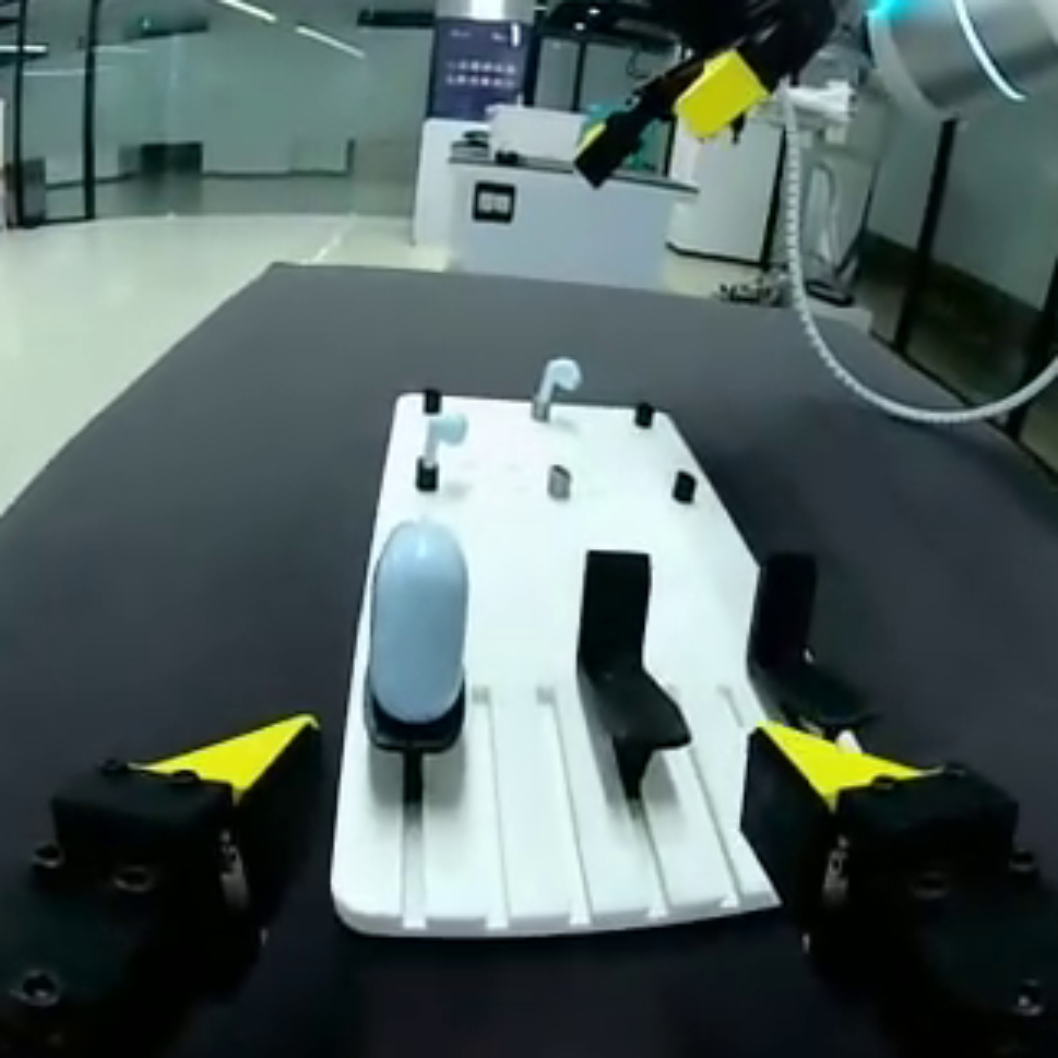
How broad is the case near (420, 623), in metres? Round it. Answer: 0.02 m
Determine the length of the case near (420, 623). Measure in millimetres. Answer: 58 mm
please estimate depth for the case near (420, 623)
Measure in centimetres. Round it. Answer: 16 cm
